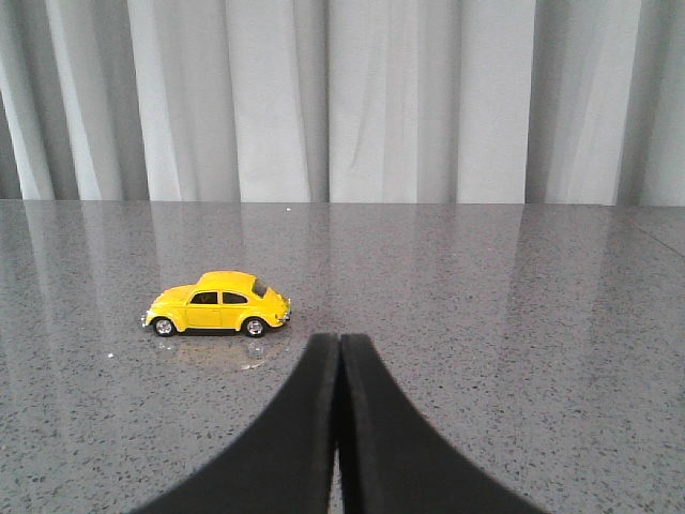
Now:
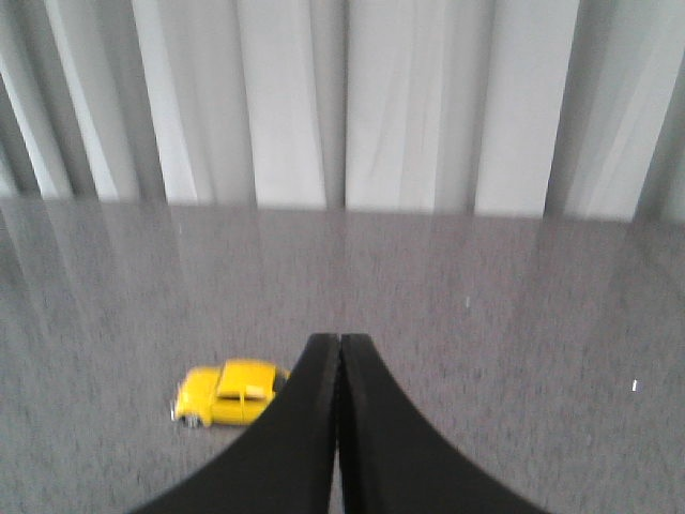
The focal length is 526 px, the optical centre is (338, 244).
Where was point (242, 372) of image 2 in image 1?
[219, 277]
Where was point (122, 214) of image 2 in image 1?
[103, 208]
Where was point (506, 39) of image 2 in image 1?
[475, 24]
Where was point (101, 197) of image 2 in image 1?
[82, 196]
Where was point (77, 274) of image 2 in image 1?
[51, 243]
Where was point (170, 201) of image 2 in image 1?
[153, 197]
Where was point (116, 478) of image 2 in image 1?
[73, 373]
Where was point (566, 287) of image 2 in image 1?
[553, 245]
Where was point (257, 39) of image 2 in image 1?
[244, 31]
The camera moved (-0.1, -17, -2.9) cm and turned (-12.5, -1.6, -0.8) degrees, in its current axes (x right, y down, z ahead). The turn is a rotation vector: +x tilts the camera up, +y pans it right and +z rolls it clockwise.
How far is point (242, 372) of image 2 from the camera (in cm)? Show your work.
Match in image 1: (219, 277)
Lens distortion: small
Corrected for the turn = (219, 277) rotated by (12.5, 1.6, 0.8) degrees = (234, 160)
Disparity in y = 160 - 372 = -212 px
Pixels from centre = 160 - 244 = -84 px
Depth = (focal length * move down - pixels from centre * move ahead) / disparity = (526 * (-17) - (-84) * (-2.9)) / (-212) = (-8942 - 243.6) / (-212) = -9185.6 / (-212) = 43.3 cm
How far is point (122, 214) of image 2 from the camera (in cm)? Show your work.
Match in image 1: (103, 208)
Lens distortion: small
Corrected for the turn = (103, 208) rotated by (12.5, 1.6, 0.8) degrees = (113, 87)
Disparity in y = 87 - 214 = -127 px
Pixels from centre = 87 - 244 = -157 px
Depth = (focal length * move down - pixels from centre * move ahead) / disparity = (526 * (-17) - (-157) * (-2.9)) / (-127) = (-8942 - 455.3) / (-127) = -9397.3 / (-127) = 74.0 cm
